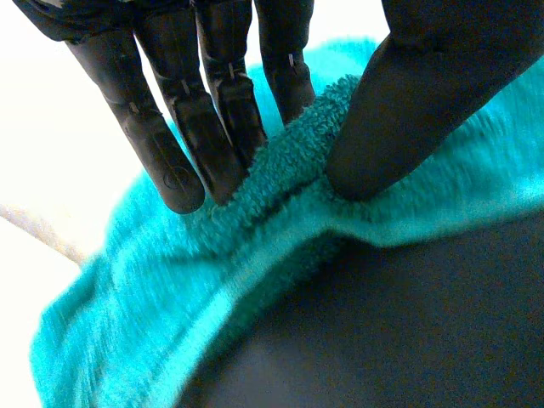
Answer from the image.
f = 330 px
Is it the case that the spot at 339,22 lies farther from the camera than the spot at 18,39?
Yes
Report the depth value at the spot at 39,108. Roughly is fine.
~41 cm
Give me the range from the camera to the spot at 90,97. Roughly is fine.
~43 cm
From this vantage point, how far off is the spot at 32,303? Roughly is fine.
~38 cm
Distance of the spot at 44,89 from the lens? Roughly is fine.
~41 cm
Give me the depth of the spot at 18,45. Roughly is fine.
~40 cm
